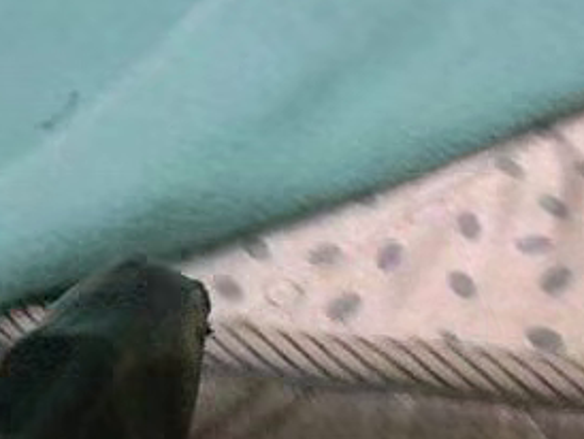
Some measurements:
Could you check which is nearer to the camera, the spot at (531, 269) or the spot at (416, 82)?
the spot at (531, 269)
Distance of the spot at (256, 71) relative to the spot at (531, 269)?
approx. 92 mm
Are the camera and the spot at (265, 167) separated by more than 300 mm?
no
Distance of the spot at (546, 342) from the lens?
approx. 185 mm
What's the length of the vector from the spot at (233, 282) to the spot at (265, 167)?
approx. 30 mm
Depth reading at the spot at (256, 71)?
approx. 238 mm
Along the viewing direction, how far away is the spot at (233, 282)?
approx. 208 mm
